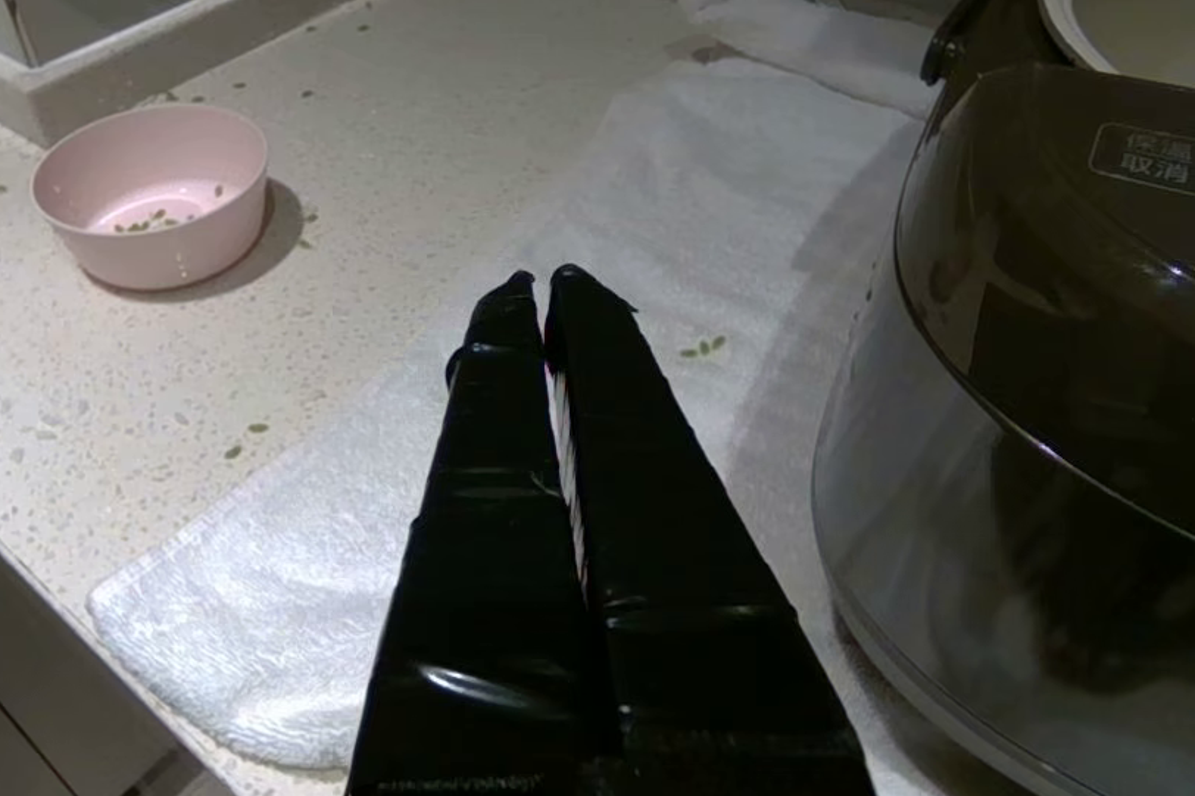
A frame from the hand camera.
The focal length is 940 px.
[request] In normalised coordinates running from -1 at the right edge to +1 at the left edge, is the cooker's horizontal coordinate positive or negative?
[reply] Negative.
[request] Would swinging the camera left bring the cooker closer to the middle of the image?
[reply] No.
